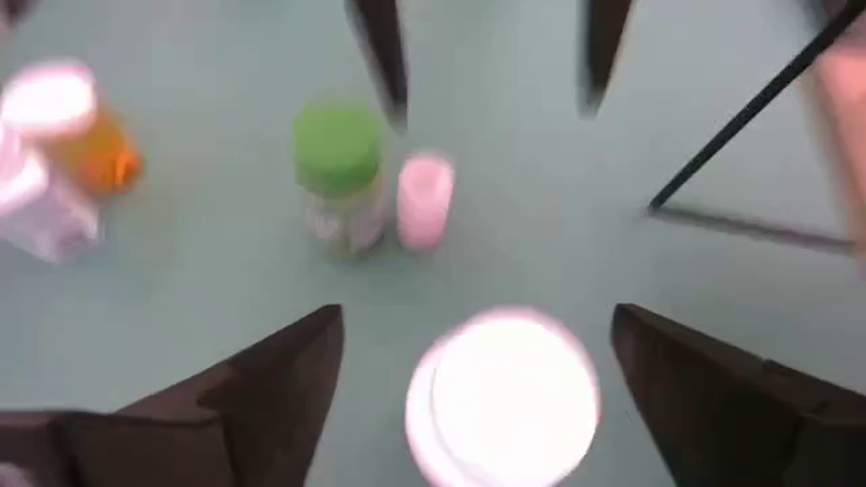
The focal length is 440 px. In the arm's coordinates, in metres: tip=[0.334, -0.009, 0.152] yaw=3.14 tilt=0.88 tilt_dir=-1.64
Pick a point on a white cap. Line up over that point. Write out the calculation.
White cap: at (504, 403)
Going straight down, the gripper lands at: (459, 357)
Offset right in the picture: about 0.013 m
Offset up in the picture: about -0.014 m
Picture right, in the arm's axes = (cos(yaw), sin(yaw)) = (cos(3.14), sin(3.14)) = (-1.000, 0.002)
Picture up, in the arm's axes = (-sin(yaw), cos(yaw)) = (-0.002, -1.000)
Move = offset right * picture right + offset up * picture up = 0.013 * (-1.000, 0.002) + (-0.014) * (-0.002, -1.000) = (-0.013, 0.014) m
Goal = tip + move = (0.334, -0.009) + (-0.013, 0.014) = (0.321, 0.005) m
Length of the move = sqrt((-0.013)^2 + 0.014^2) = 0.019 m
Lined up to begin with (within 0.02 m)? 0.019 < 0.02, so yes
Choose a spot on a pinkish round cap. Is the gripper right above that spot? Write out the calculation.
Pinkish round cap: at (425, 184)
Going straight down, the gripper lands at: (459, 357)
Offset right in the picture: about -0.008 m
Offset up in the picture: about 0.118 m
Picture right, in the arm's axes = (cos(yaw), sin(yaw)) = (cos(3.14), sin(3.14)) = (-1.000, 0.002)
Picture up, in the arm's axes = (-sin(yaw), cos(yaw)) = (-0.002, -1.000)
Move = offset right * picture right + offset up * picture up = -0.008 * (-1.000, 0.002) + 0.118 * (-0.002, -1.000) = (0.008, -0.118) m
Goal = tip + move = (0.334, -0.009) + (0.008, -0.118) = (0.342, -0.127) m
Length of the move = sqrt(0.008^2 + (-0.118)^2) = 0.118 m
Lined up (within 0.02 m)? 0.118 >= 0.02, so no
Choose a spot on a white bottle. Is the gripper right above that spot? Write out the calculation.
White bottle: at (49, 218)
Going straight down, the gripper lands at: (459, 357)
Offset right in the picture: about -0.223 m
Offset up in the picture: about 0.099 m
Picture right, in the arm's axes = (cos(yaw), sin(yaw)) = (cos(3.14), sin(3.14)) = (-1.000, 0.002)
Picture up, in the arm's axes = (-sin(yaw), cos(yaw)) = (-0.002, -1.000)
Move = offset right * picture right + offset up * picture up = -0.223 * (-1.000, 0.002) + 0.099 * (-0.002, -1.000) = (0.223, -0.099) m
Goal = tip + move = (0.334, -0.009) + (0.223, -0.099) = (0.557, -0.108) m
Length of the move = sqrt(0.223^2 + (-0.099)^2) = 0.244 m
Lined up (within 0.02 m)? 0.244 >= 0.02, so no
